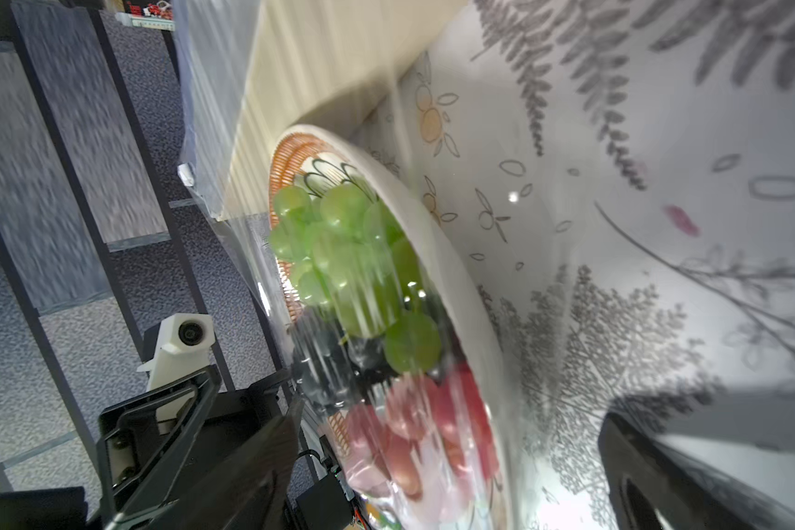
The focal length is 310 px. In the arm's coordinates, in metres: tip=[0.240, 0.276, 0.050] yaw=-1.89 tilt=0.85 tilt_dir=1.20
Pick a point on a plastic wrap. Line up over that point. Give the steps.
Plastic wrap: at (297, 50)
Going straight down, the gripper lands at: (522, 367)
Error right in the picture ≈ -0.065 m
Error up in the picture ≈ 0.100 m
Picture right, in the arm's axes = (cos(yaw), sin(yaw)) = (cos(-1.89), sin(-1.89)) = (-0.314, -0.949)
Picture up, in the arm's axes = (-sin(yaw), cos(yaw)) = (0.949, -0.314)
Move = error right * picture right + error up * picture up = -0.065 * (-0.314, -0.949) + 0.100 * (0.949, -0.314) = (0.115, 0.030) m
Target = tip + move = (0.240, 0.276) + (0.115, 0.030) = (0.355, 0.306) m
Length of the move = sqrt(0.115^2 + 0.030^2) = 0.119 m
Lined up already (within 0.02 m)? 0.119 >= 0.02, so no
